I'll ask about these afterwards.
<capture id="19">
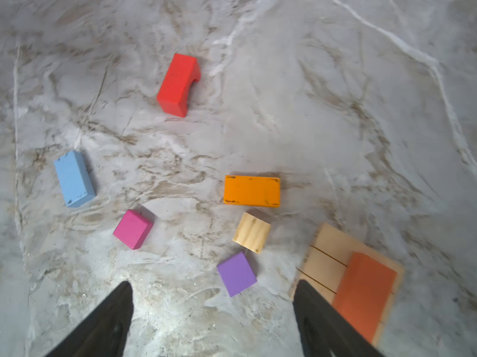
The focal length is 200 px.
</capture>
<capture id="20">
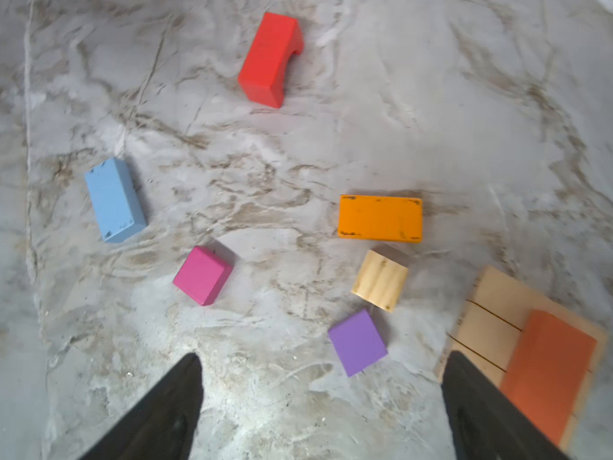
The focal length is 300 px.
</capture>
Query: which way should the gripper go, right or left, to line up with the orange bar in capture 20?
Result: Right.
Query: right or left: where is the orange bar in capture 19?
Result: Right.
